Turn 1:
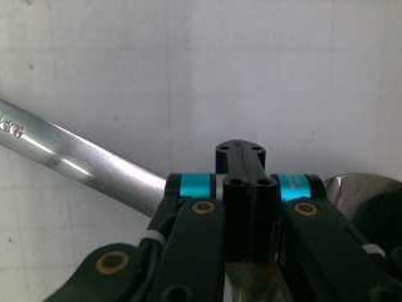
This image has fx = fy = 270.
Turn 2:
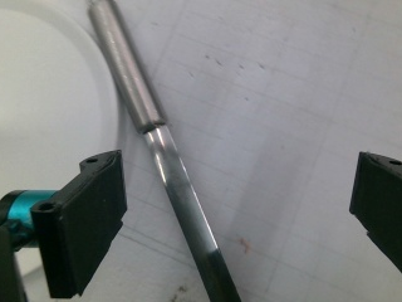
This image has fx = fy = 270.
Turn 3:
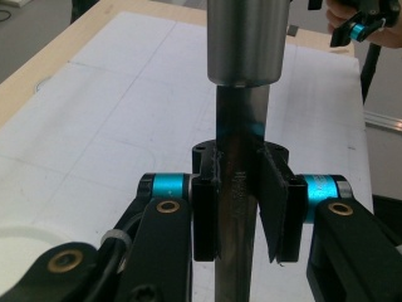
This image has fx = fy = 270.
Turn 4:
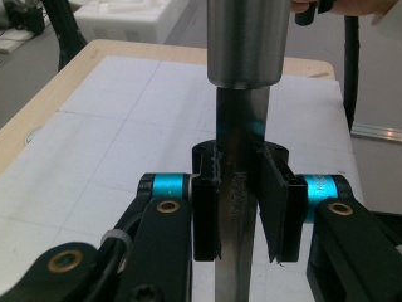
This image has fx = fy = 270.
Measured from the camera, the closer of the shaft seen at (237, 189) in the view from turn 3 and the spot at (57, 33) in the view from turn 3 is the shaft seen at (237, 189) in the view from turn 3.
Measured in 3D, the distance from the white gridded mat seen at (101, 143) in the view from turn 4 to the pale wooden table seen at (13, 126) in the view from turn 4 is 18.9 cm.
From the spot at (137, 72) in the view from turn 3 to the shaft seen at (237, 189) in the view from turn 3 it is 41.9 cm.
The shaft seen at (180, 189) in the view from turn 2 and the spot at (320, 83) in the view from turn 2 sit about 11.9 cm from each other.
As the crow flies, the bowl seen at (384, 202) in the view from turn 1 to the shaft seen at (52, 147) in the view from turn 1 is 13.1 cm.
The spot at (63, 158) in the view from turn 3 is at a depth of 35.8 cm.
